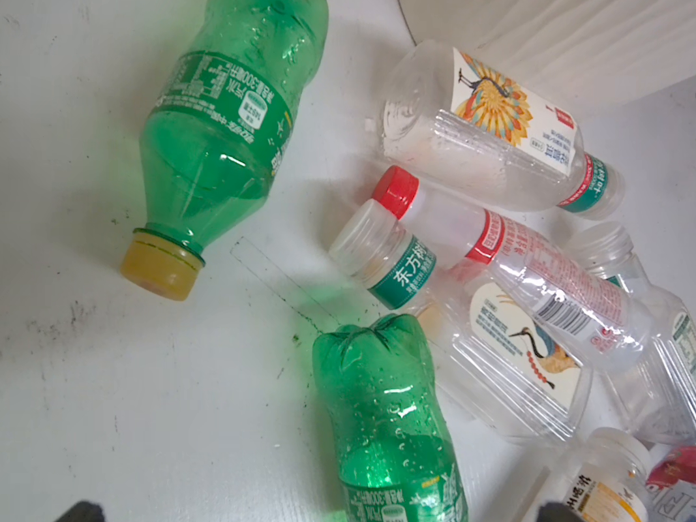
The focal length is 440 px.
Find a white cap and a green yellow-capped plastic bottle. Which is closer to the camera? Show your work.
White cap: pixel (607, 433), depth ≈ 30.9 cm
Green yellow-capped plastic bottle: pixel (220, 121), depth ≈ 17.9 cm
Depths: 17.9 < 30.9
Answer: green yellow-capped plastic bottle
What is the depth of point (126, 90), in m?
0.22
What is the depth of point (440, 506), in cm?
20.1
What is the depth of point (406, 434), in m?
0.20
